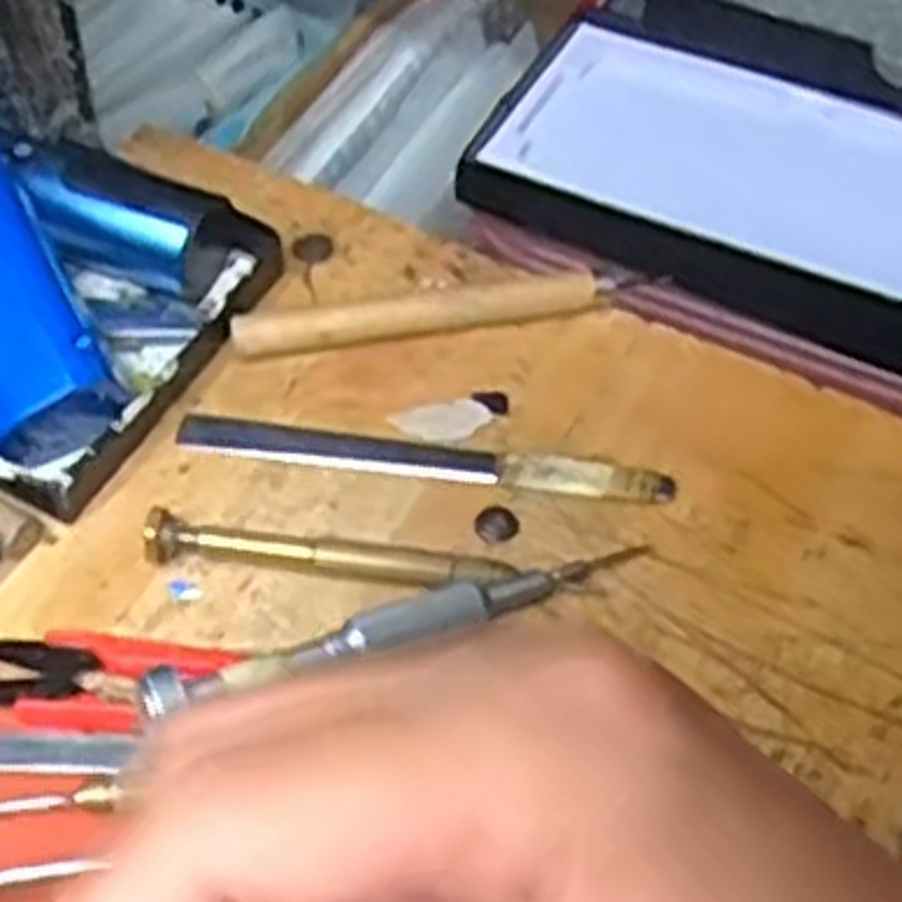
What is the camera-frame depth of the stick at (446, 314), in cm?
40.8
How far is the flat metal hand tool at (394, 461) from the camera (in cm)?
38.1
